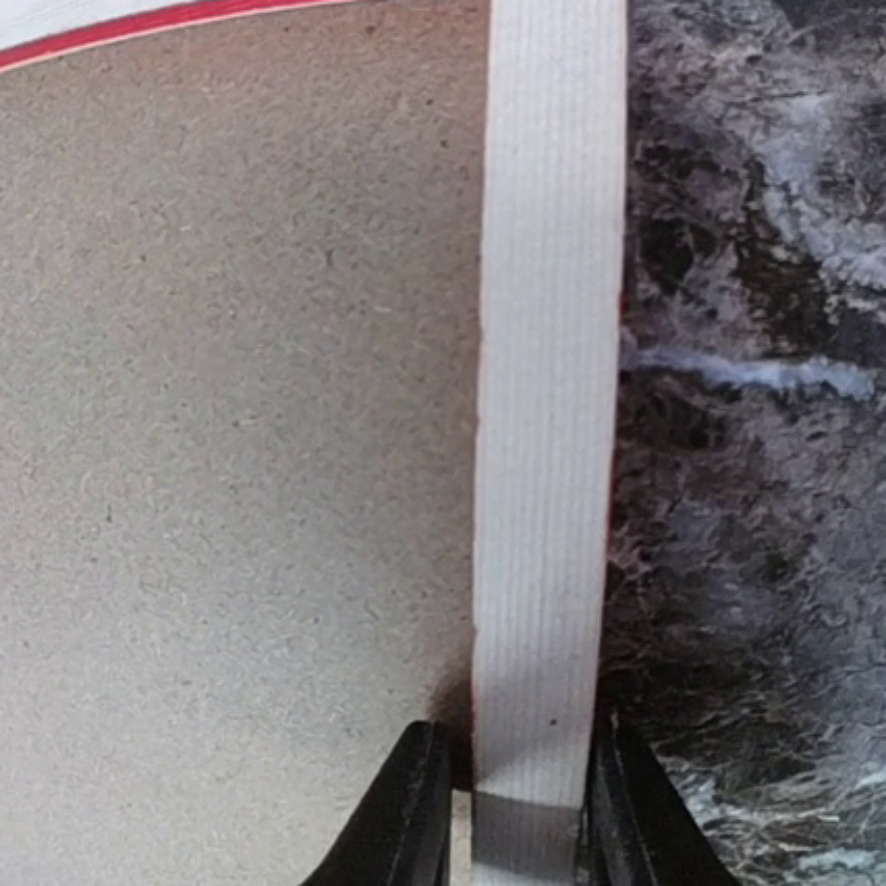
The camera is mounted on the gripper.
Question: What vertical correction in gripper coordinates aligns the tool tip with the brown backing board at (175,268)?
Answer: Up 2.4 inches.

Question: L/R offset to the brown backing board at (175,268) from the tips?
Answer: Left 2.2 inches.

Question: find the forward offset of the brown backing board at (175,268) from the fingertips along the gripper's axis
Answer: 1.5 inches.

